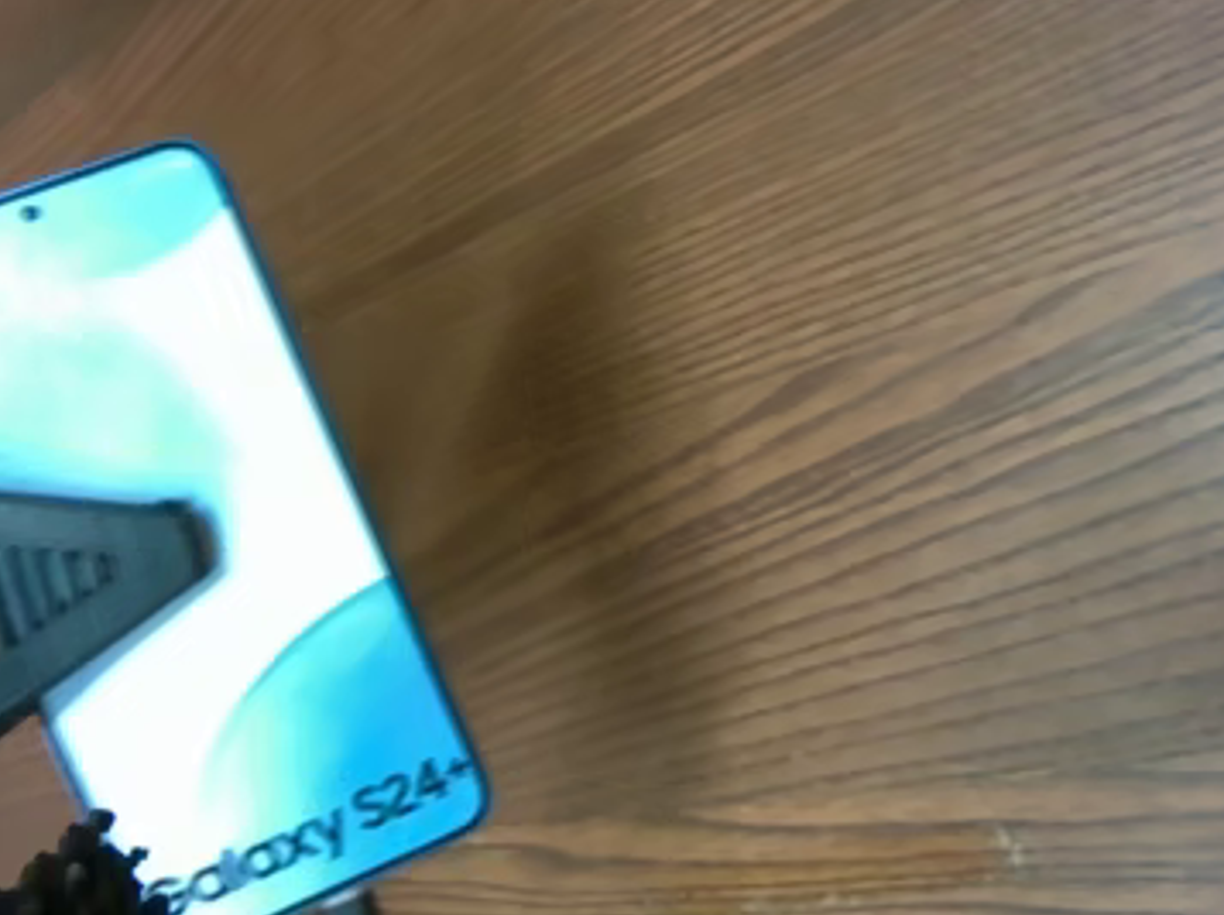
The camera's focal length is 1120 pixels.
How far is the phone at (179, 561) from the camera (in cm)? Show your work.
Physical size ≈ 15.5 cm
Endpoints: (10, 194), (332, 891)
Size in the image = √((332 - 10)² + (891 - 194)²) = 768 px
Distance from the camera = focal length · physical size / size in the image = 1120 · 15.5 / 768 = 22.6 cm
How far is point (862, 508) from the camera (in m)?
0.309
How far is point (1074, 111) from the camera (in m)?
0.276
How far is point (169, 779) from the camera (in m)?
0.225
